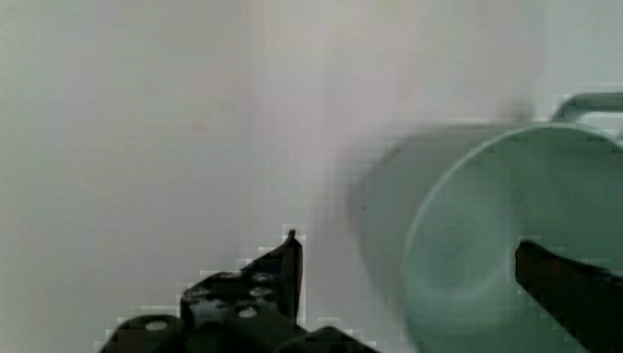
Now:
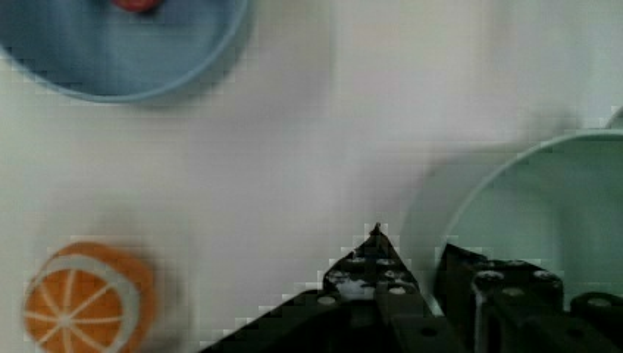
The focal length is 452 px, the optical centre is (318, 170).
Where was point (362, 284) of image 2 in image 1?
on the gripper
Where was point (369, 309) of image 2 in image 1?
on the gripper
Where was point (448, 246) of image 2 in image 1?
on the gripper
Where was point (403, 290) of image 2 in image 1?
on the gripper
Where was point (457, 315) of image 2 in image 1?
on the gripper
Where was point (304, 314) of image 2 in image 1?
on the gripper
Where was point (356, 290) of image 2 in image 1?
on the gripper
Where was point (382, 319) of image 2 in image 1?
on the gripper
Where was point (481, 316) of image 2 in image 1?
on the gripper
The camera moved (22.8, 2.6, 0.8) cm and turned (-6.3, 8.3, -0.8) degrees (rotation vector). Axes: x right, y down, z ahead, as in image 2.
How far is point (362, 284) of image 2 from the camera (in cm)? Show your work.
Same point in image 1: it moves with the camera, so can't triangulate
Estimated depth ≈ 12.4 cm
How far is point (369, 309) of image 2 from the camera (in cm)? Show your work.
Same point in image 1: it moves with the camera, so can't triangulate
Estimated depth ≈ 10.7 cm
